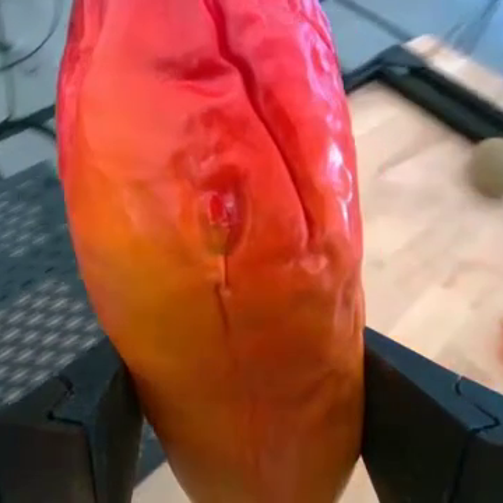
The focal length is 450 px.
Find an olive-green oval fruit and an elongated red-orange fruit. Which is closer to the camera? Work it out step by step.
Olive-green oval fruit: pixel (498, 162), depth ~ 53.5 cm
Elongated red-orange fruit: pixel (208, 175), depth ~ 6.8 cm
Comparison: 6.8 < 53.5
Closer to the camera: elongated red-orange fruit
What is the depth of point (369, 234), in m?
0.499
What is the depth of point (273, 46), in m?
0.069
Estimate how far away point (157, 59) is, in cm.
6.8
